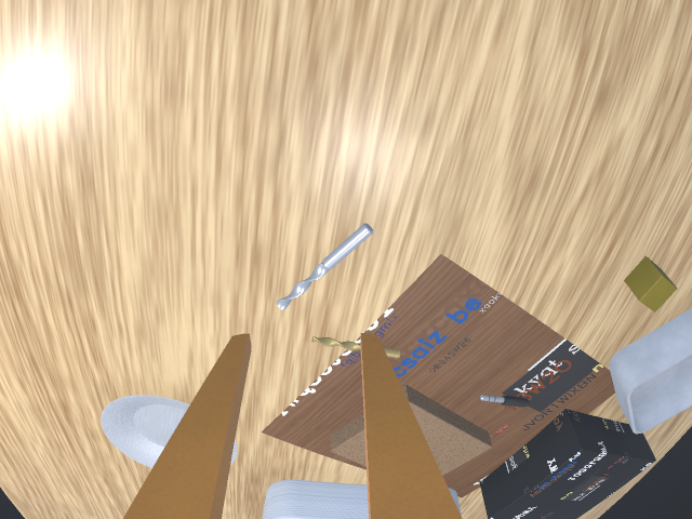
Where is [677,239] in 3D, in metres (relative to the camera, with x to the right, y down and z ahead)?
(0.324, -0.020, 0.383)

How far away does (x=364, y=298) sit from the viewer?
1.329ft

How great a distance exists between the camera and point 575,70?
29.6cm

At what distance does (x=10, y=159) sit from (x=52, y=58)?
0.098 meters

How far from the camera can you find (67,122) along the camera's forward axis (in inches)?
11.88

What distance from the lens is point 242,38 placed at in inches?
11.02

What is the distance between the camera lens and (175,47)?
0.279 metres

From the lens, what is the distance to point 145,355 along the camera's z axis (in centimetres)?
43.7

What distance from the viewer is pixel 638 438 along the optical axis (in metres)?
0.536

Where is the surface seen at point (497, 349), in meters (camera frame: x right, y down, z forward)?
(0.152, 0.090, 0.449)

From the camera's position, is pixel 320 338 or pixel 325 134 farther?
pixel 320 338

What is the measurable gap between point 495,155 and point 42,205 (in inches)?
14.51

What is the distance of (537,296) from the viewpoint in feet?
1.354

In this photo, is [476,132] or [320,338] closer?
[476,132]

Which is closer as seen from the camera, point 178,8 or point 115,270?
point 178,8

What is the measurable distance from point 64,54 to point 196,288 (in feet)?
0.724

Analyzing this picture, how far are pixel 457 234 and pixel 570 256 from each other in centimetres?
11.3
